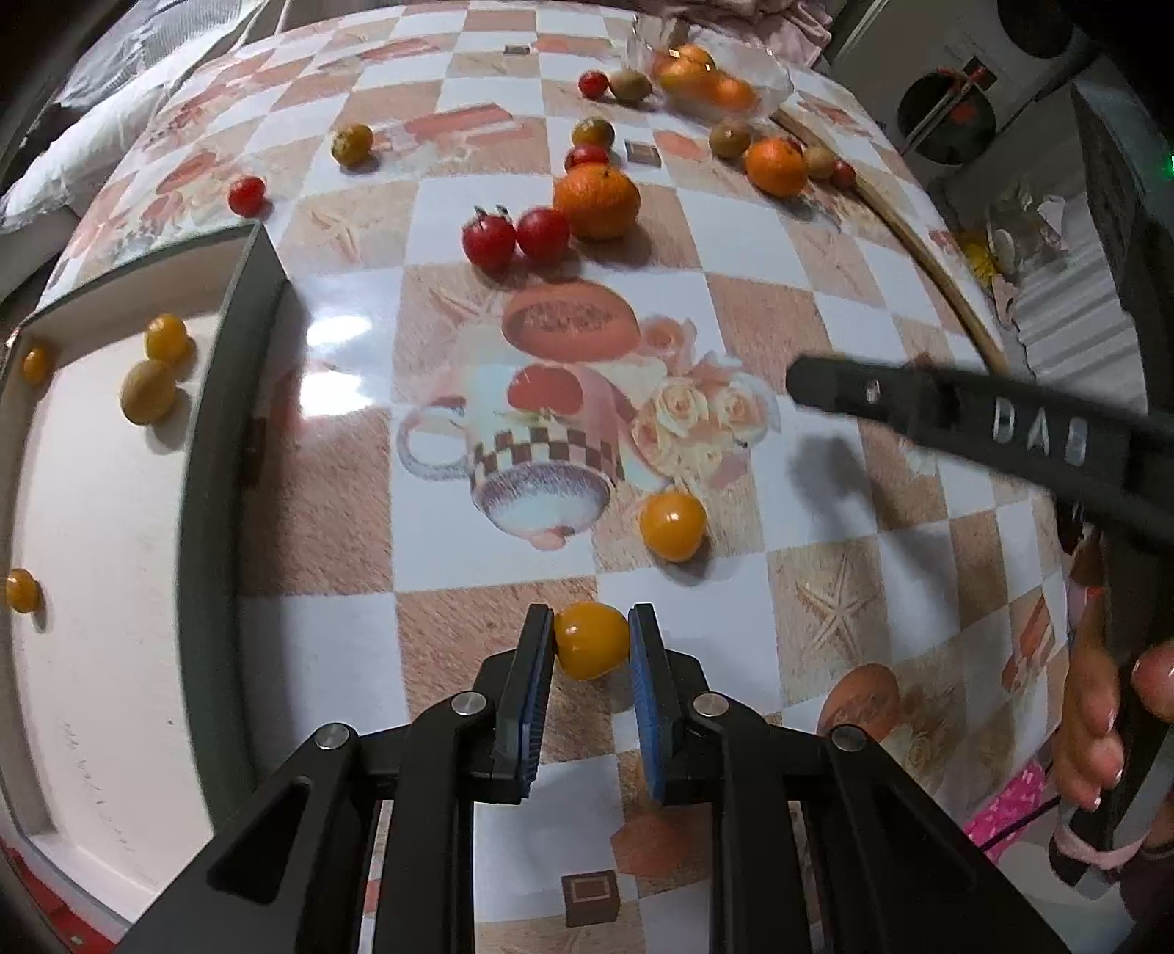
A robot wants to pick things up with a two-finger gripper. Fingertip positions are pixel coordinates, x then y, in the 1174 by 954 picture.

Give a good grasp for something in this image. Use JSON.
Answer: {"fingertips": [[515, 181], [602, 281]]}

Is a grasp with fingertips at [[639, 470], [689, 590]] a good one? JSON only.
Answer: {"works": true}

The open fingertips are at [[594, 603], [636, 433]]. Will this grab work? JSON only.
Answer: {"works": false, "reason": "slips"}

